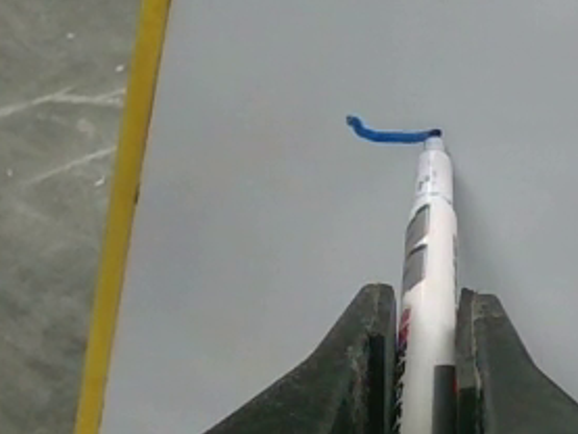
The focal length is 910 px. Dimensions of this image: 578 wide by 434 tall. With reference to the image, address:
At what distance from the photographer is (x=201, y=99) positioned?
21.5cm

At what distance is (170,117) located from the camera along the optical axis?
0.715ft

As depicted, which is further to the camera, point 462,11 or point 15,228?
point 15,228

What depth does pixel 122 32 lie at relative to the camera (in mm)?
370

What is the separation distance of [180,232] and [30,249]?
11.2 centimetres

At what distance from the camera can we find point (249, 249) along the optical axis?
22.8 cm

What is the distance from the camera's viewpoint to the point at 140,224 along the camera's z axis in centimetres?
23.0

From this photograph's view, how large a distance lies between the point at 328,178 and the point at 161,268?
48 millimetres

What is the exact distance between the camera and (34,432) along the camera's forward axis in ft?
0.97

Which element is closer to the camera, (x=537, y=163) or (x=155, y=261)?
(x=537, y=163)

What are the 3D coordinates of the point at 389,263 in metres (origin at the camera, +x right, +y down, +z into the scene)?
(0.025, 0.012, 0.224)

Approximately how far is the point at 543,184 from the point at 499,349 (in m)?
0.10

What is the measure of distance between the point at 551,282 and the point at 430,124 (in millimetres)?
50

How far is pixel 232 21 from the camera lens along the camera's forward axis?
20.6 centimetres

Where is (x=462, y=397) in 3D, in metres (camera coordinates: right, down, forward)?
(0.022, 0.023, 0.113)

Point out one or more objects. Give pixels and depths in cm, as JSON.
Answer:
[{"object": "short blue stroke", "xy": [389, 134], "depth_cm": 21.0}]

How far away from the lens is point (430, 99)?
20.5 centimetres

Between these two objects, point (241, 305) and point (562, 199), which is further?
point (241, 305)
